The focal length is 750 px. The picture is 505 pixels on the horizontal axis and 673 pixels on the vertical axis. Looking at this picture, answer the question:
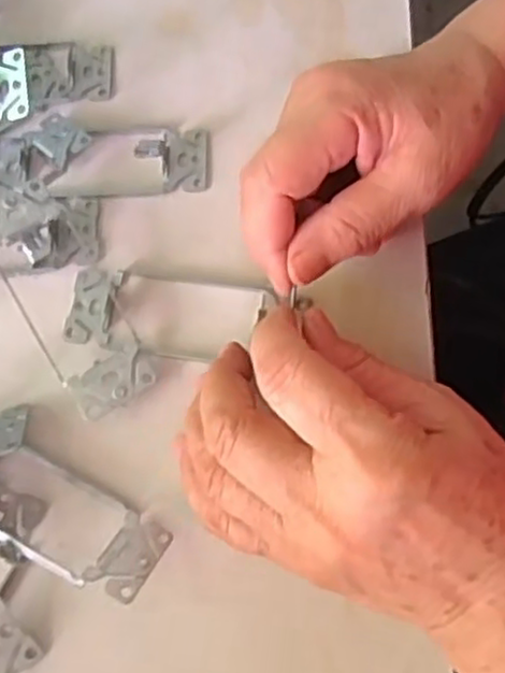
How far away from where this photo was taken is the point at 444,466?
0.815 feet

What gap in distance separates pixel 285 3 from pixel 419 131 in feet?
0.468

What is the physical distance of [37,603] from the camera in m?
0.315

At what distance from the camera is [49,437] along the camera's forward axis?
33.5 cm

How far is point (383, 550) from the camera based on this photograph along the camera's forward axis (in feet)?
0.830

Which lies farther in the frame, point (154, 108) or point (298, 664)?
point (154, 108)

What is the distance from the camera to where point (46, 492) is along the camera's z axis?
32.9 centimetres

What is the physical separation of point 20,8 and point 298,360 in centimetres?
26.4

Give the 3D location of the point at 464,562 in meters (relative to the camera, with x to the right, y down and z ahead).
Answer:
(0.070, 0.072, 0.255)

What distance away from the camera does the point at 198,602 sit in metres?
0.313

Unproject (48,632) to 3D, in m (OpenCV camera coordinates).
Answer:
(-0.076, 0.109, 0.315)

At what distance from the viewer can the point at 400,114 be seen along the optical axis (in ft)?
0.926

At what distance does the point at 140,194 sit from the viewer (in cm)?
35.8

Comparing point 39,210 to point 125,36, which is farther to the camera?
point 125,36

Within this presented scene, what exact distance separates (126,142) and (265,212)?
11.5 centimetres

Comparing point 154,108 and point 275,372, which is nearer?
point 275,372

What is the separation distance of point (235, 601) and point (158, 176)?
0.615ft

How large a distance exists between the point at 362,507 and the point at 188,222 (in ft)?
0.535

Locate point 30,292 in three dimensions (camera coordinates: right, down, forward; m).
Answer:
(-0.101, -0.022, 0.350)

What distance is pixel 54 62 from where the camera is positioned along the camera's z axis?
37.7 centimetres

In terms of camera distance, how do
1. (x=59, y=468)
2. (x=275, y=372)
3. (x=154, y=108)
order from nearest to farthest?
(x=275, y=372) < (x=59, y=468) < (x=154, y=108)

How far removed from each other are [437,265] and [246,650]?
22.5cm

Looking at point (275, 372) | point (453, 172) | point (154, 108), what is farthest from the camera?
point (154, 108)
